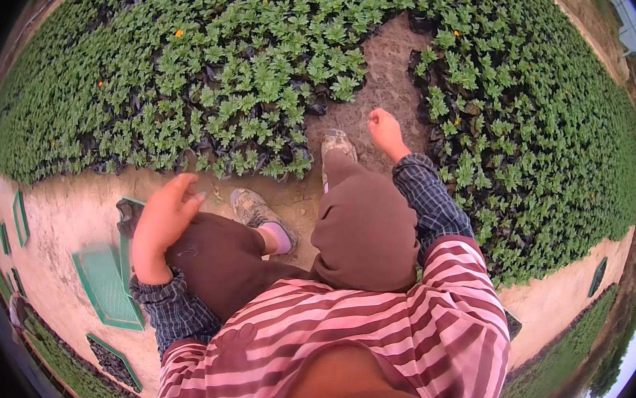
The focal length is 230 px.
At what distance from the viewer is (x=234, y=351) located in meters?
0.213

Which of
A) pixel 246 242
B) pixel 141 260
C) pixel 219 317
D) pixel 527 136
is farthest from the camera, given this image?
pixel 527 136

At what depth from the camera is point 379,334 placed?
216 mm

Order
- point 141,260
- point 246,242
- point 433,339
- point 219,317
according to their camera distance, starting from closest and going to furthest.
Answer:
point 433,339 < point 141,260 < point 219,317 < point 246,242

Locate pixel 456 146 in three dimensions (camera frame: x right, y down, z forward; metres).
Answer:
(0.448, -0.168, 0.646)

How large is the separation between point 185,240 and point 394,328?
0.318 metres

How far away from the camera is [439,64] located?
621mm

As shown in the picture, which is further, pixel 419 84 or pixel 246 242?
pixel 419 84

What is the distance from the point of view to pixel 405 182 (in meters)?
0.441

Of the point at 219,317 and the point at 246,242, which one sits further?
the point at 246,242

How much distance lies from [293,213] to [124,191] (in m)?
0.694

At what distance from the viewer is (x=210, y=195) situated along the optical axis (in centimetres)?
69.8

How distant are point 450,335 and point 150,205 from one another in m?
0.389

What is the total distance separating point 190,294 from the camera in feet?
1.025

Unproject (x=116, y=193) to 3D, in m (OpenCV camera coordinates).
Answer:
(-0.820, -0.012, 0.678)

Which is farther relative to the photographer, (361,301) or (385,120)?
(385,120)

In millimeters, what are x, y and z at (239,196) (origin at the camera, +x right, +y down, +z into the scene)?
(-235, -7, 668)

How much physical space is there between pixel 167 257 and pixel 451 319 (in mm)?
378

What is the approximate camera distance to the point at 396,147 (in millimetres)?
476

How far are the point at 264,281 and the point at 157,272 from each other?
22.2cm

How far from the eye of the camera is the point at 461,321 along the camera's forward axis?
0.562ft

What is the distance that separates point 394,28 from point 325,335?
925 mm

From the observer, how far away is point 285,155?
2.110ft
